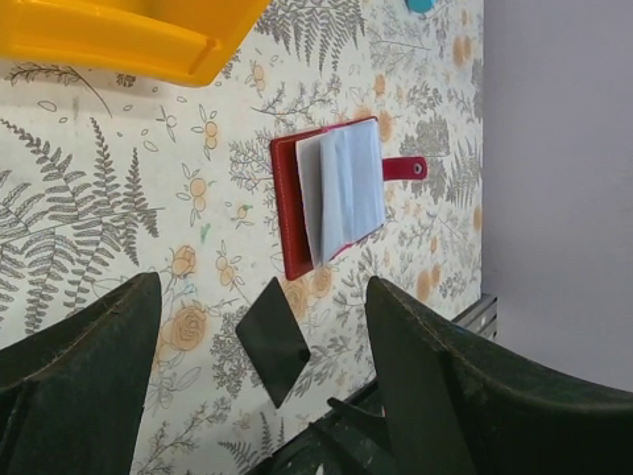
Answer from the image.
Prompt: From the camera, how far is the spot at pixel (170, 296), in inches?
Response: Approximately 11.3 in.

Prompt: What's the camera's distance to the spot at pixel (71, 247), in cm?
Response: Its depth is about 23.2 cm.

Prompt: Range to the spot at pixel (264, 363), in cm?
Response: It's 36.4 cm away.

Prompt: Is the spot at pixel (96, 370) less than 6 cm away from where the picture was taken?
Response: No

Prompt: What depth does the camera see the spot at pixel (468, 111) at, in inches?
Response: Close to 28.2 in.

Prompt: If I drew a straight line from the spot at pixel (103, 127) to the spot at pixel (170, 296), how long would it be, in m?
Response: approx 0.100 m

